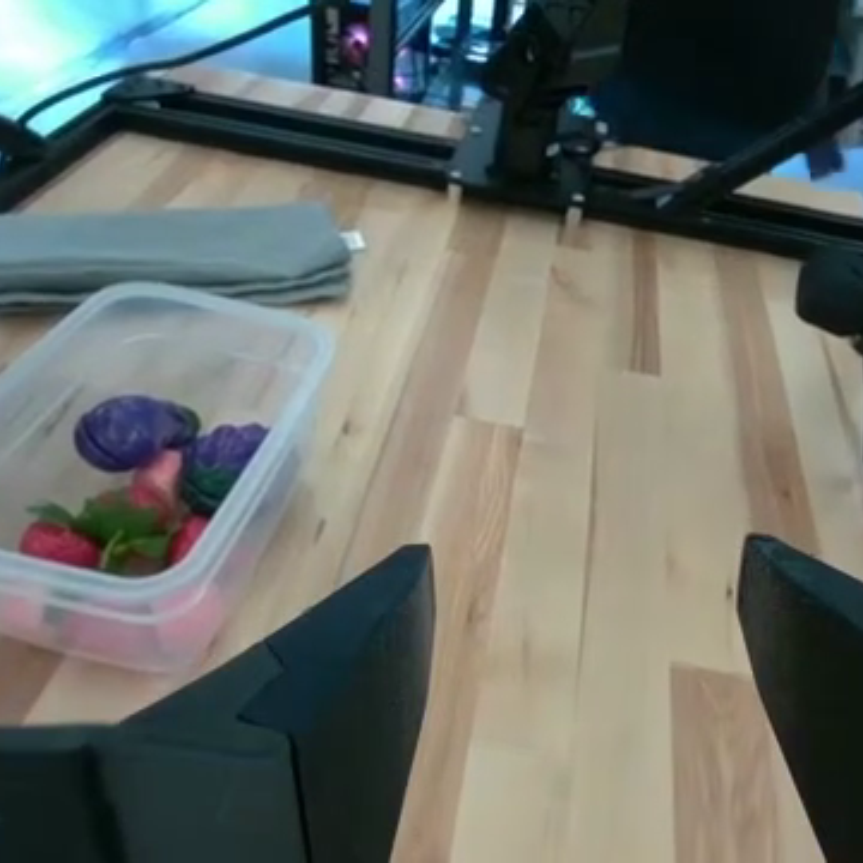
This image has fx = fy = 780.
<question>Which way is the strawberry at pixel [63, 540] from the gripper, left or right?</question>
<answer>left</answer>
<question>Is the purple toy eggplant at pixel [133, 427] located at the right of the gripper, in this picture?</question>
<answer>Nope.</answer>
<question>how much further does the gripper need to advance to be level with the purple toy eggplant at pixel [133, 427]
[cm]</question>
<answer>25</answer>
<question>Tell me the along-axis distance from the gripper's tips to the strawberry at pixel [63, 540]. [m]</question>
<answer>0.20</answer>
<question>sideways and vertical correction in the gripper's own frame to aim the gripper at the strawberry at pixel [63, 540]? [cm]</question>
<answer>20 left / 10 down</answer>
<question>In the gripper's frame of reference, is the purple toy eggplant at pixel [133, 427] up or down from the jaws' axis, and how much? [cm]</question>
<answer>6 down</answer>
